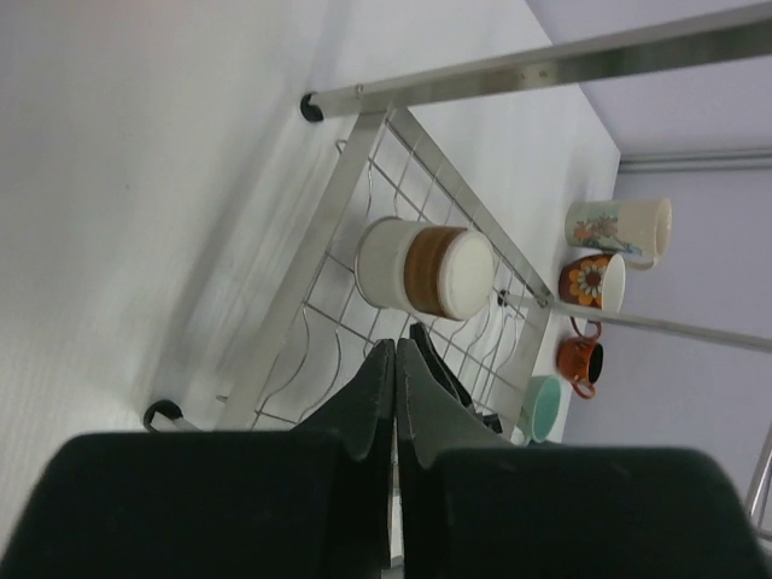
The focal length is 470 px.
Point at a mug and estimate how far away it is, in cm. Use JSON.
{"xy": [631, 226], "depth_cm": 70.4}
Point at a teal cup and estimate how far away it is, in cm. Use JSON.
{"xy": [537, 419], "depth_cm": 67.5}
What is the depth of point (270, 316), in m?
0.336
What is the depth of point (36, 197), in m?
0.254
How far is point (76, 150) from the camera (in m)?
0.265
